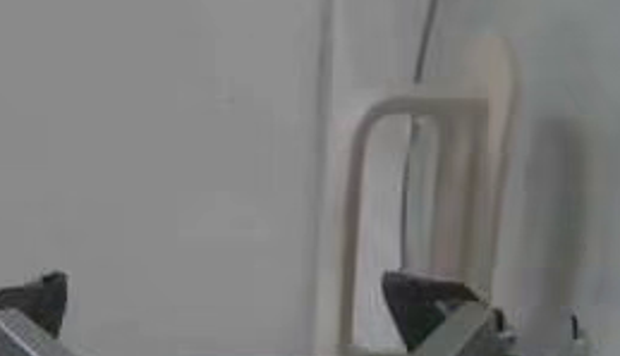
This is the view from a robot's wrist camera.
- camera to the surface at (606, 111) distance pls
In m, please. Leave out the unit.
= 0.239
- whether the surface at (532, 192) is farther from the viewer than the surface at (159, 120)
True or false?
= false
- What depth would a depth sensor at the camera report for the surface at (195, 264) in m? Leave out the unit.
= 0.628
- What is the depth value of the surface at (587, 142) in m? Leave out the unit.
= 0.248
- camera to the surface at (544, 70) distance pls
In m, please. Leave out the unit.
= 0.274
- If I'm looking through this camera, how far away is the surface at (310, 77) in m? Leave out the unit.
= 0.623
- The surface at (310, 77) and the surface at (544, 70): distance in m? Leave out the unit.
= 0.361
